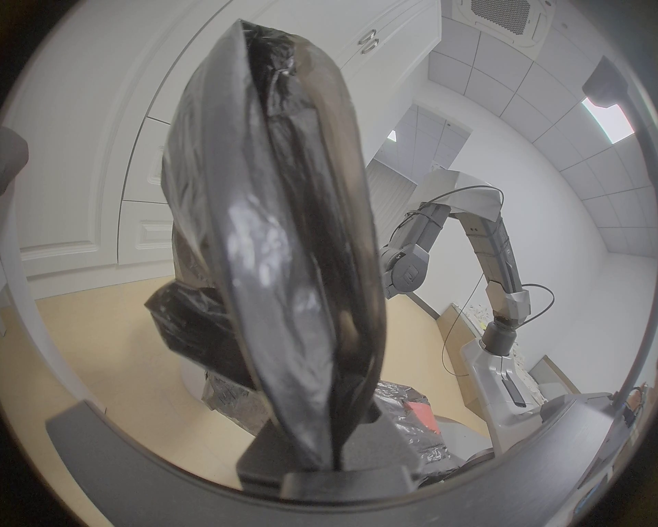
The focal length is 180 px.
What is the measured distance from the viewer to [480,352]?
13.00 inches

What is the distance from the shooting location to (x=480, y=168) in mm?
1304
